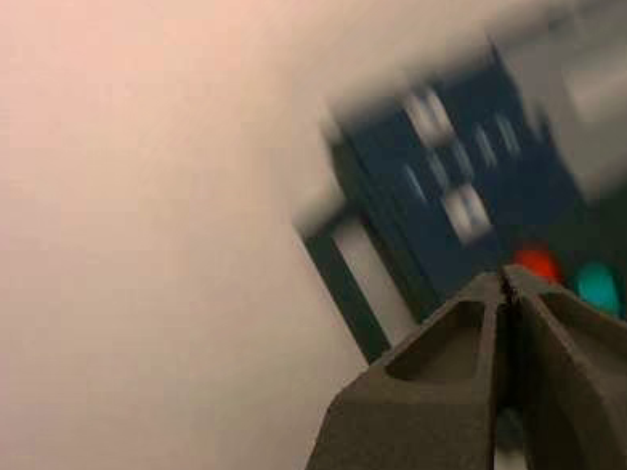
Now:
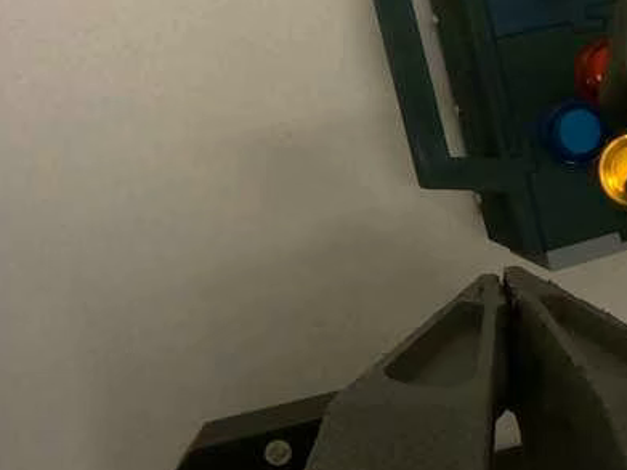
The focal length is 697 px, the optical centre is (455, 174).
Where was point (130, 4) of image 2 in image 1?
[129, 332]
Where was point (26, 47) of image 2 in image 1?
[47, 395]
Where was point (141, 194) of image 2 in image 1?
out of view
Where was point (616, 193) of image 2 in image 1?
hidden
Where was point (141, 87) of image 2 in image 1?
[151, 402]
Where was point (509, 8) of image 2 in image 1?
[436, 260]
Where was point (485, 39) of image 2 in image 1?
[423, 291]
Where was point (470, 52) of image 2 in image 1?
[415, 304]
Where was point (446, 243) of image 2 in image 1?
hidden
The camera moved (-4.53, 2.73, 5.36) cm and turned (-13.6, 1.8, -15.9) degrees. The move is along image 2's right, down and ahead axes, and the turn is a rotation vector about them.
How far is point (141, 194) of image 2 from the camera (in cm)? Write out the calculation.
Match in image 1: out of view, so can't triangulate
Estimated depth ≈ 36.7 cm
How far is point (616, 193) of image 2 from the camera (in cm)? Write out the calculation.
Match in image 1: hidden, so can't triangulate
Estimated depth ≈ 32.2 cm
